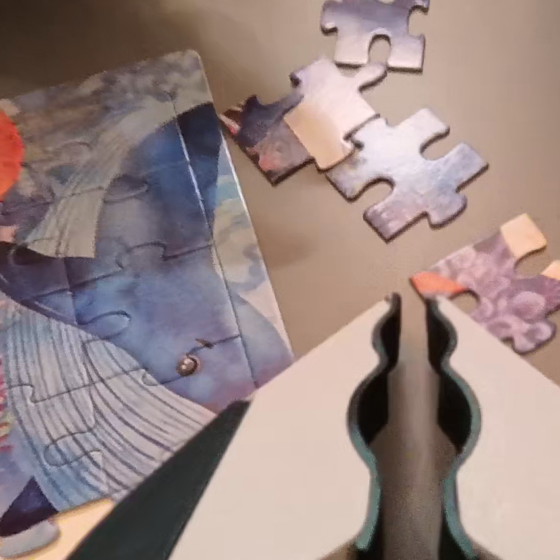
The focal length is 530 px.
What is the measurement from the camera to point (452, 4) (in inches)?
8.46

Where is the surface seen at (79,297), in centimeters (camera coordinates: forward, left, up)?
(19.3, 6.0, -0.8)

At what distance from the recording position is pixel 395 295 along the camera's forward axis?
13.3 centimetres

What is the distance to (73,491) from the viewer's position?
16.5 cm

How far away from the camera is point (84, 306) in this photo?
0.191 meters

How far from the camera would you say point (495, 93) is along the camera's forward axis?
19.4 centimetres

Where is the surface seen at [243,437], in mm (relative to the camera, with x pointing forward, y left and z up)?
(89, 5, -26)

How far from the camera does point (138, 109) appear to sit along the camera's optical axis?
22.2 centimetres

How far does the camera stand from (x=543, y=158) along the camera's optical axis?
178 millimetres

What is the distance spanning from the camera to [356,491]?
0.074 metres

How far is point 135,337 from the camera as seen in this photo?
0.182 m
